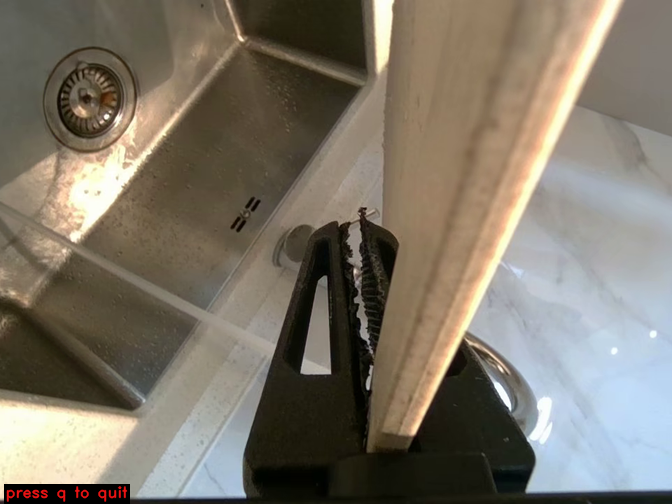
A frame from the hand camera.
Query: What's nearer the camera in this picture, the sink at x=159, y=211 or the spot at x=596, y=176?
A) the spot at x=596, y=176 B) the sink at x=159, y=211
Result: B)
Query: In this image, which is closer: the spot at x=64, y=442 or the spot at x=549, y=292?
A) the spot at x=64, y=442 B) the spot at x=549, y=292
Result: A)
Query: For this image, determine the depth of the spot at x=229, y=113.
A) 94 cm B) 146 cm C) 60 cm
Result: C)
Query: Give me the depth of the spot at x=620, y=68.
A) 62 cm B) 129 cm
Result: A)
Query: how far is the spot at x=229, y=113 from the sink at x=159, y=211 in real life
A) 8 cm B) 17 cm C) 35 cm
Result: B)
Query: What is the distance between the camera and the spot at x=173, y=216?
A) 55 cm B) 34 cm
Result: A)
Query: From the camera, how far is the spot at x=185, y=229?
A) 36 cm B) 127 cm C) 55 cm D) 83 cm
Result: C)
